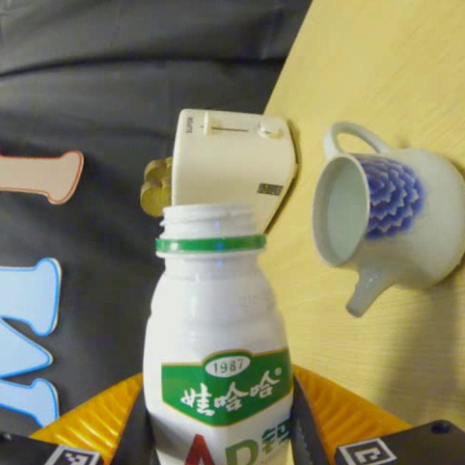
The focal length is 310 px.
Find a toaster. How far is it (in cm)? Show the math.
Pixel: (232, 161)
Edges: (172, 158), (294, 179)
Size in the image = √((294 − 172)² + (179 − 158)²) = 124 px
Physical size ≈ 14.0 cm
Distance from the camera = focal length × physical size ÷ size in the image = 310 × 14.0 ÷ 124 = 35.0 cm
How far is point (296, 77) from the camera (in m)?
0.35
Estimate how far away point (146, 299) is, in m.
0.49
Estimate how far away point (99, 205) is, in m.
0.54
